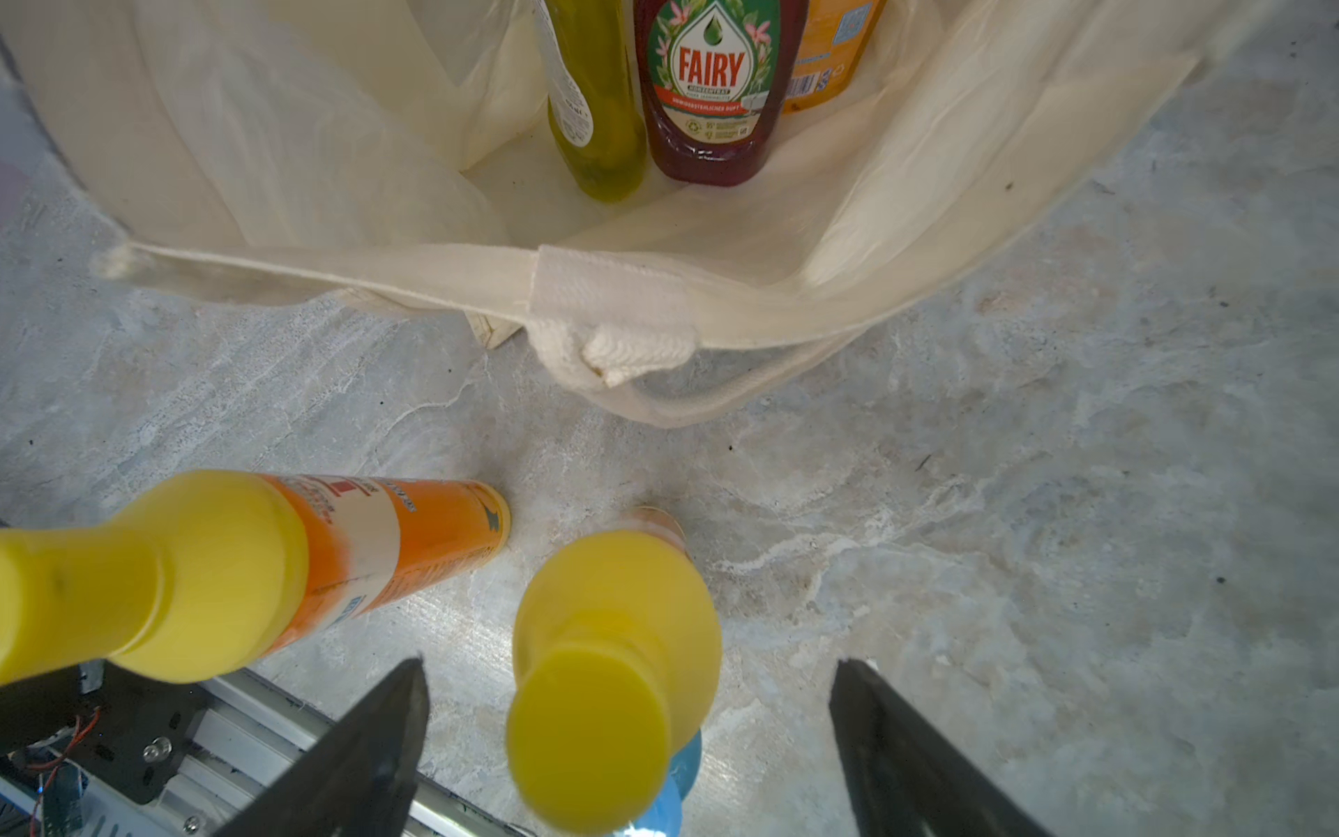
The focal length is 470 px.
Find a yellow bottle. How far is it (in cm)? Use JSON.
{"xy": [597, 126], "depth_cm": 28.0}
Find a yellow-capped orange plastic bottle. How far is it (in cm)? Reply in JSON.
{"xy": [234, 562], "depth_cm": 12.2}
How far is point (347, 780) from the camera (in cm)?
6.9
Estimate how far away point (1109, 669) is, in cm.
28.5
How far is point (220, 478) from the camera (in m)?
0.132
